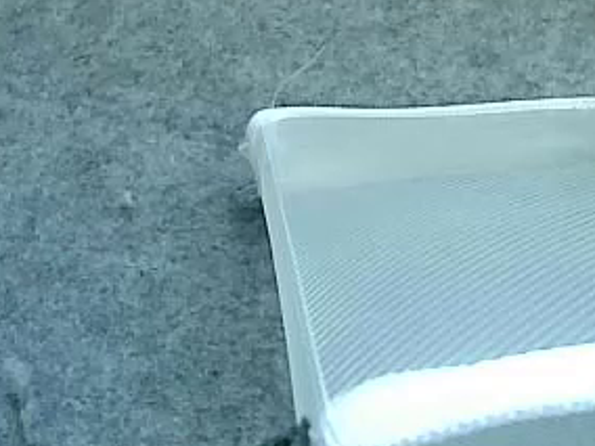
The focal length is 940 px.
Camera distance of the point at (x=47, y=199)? 360 millimetres
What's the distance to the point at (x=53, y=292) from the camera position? 341 millimetres
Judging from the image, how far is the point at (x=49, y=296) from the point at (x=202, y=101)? 94 millimetres
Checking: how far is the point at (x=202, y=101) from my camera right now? 370 millimetres
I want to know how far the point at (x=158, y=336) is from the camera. 327 millimetres
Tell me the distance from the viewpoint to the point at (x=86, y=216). 354 millimetres
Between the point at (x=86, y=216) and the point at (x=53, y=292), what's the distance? 31 millimetres
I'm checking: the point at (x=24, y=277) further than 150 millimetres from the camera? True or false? true
